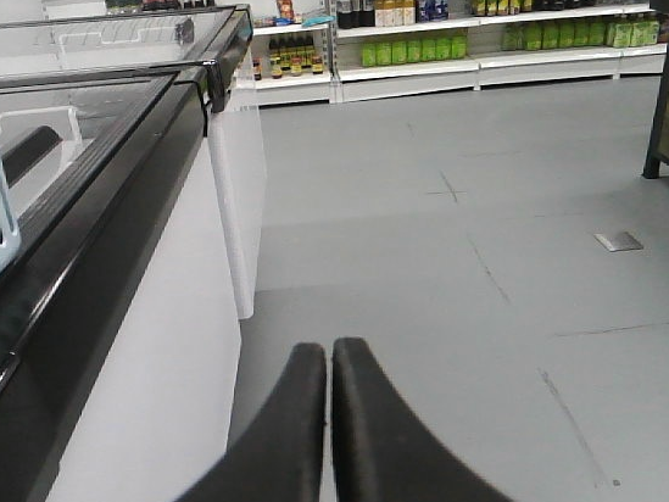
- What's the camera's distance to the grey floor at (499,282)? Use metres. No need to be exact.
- about 1.87 m
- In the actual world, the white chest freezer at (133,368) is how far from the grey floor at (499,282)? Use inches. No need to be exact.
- about 60 in
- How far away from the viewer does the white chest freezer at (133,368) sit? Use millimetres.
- about 519 mm
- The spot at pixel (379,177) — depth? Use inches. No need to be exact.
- about 106 in
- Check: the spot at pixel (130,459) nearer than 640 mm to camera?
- yes
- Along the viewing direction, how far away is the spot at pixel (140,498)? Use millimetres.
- about 517 mm
